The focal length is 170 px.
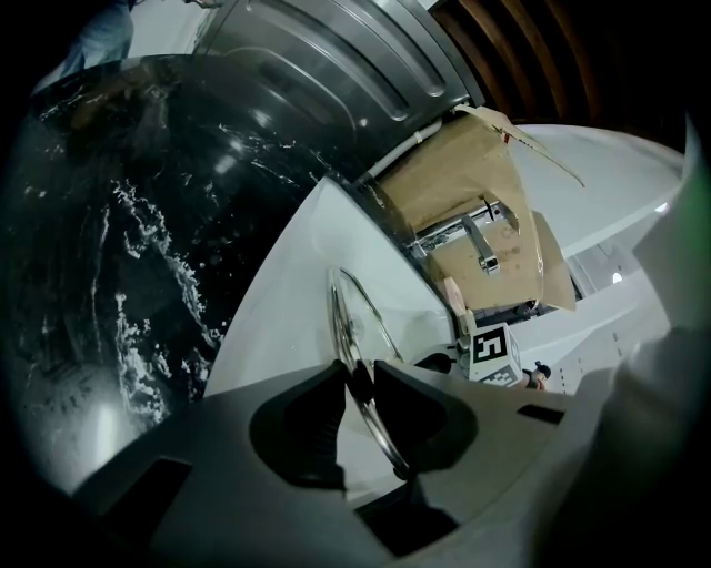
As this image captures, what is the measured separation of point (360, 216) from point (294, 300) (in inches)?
5.95

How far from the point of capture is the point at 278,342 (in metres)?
0.167

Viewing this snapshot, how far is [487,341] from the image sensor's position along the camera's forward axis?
0.675ft

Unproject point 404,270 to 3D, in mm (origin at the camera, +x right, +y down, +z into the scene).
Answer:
(91, -22, 311)

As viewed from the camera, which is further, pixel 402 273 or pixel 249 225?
pixel 402 273

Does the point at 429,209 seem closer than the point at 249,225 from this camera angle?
No

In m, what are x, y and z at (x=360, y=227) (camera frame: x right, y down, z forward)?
(0.006, -0.083, 0.253)

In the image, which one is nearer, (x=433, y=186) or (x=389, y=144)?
(x=433, y=186)

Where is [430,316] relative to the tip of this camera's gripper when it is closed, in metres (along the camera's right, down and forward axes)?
(0.183, 0.038, 0.301)

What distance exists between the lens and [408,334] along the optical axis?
39.5 cm

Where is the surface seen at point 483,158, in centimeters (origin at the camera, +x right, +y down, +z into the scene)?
(22.3, -21.8, 21.2)

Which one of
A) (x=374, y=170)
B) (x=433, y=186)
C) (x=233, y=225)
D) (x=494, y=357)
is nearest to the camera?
(x=233, y=225)

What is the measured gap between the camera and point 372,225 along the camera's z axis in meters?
0.250

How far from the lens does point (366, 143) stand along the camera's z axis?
331 mm

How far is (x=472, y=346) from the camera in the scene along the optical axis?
0.221 m

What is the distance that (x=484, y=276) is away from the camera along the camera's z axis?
0.404m

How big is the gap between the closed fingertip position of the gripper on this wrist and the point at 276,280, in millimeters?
130

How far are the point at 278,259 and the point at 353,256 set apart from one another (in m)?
0.141

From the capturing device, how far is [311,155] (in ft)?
0.502

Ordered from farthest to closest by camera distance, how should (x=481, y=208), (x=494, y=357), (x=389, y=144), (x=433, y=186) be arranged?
(x=389, y=144) → (x=433, y=186) → (x=481, y=208) → (x=494, y=357)

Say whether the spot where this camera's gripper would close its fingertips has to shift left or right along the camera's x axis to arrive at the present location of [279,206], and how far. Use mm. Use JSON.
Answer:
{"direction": "left", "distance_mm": 59}

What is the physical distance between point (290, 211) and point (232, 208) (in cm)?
3.9

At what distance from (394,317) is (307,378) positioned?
357 millimetres

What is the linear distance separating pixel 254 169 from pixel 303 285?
0.162 metres

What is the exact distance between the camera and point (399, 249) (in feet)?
0.880

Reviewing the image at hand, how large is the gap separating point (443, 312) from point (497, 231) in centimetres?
23.4

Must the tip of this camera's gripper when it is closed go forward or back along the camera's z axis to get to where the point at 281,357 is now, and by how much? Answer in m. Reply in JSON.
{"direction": "forward", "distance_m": 0.056}
